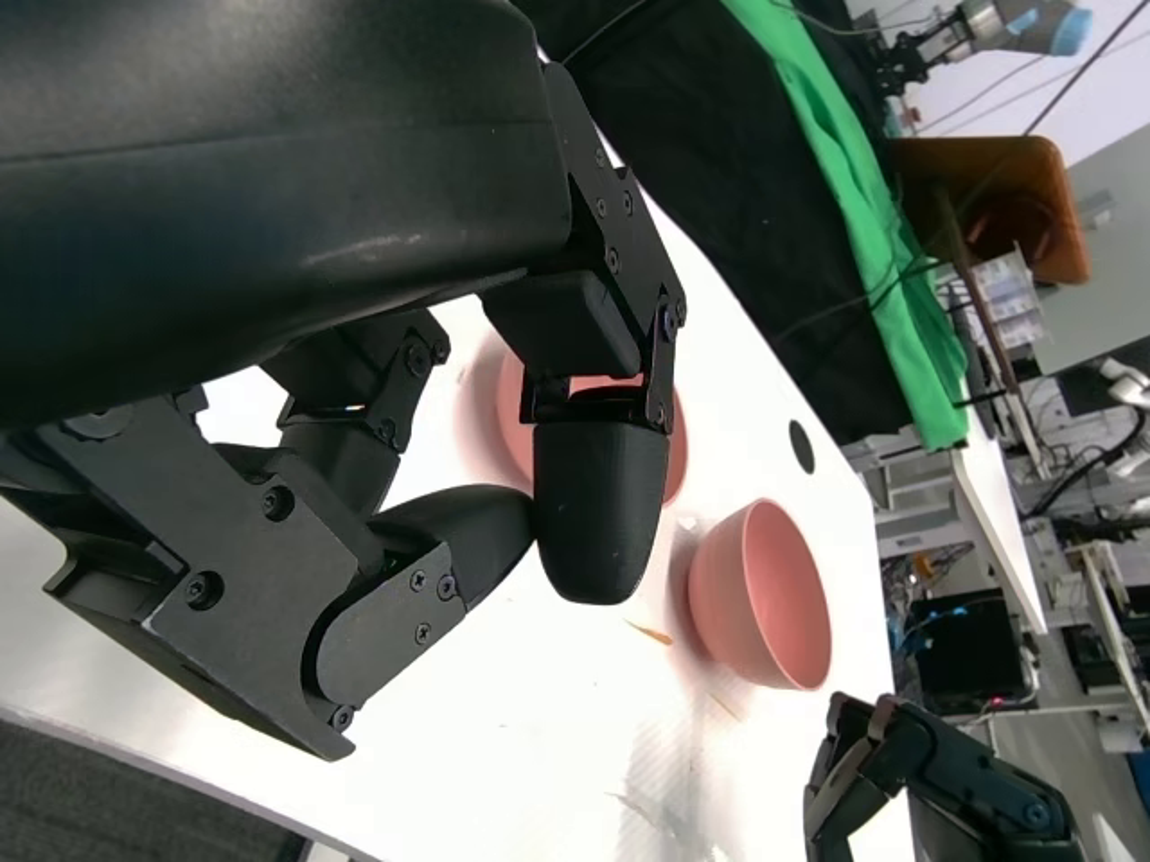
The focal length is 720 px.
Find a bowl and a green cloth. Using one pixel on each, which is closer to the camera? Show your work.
Bowl: at (737, 602), depth: about 39.7 cm
Green cloth: at (924, 349), depth: about 98.4 cm
Depths: 39.7 < 98.4
Answer: bowl
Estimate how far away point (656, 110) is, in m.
0.799
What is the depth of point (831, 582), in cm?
65.5
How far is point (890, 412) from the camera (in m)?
1.049
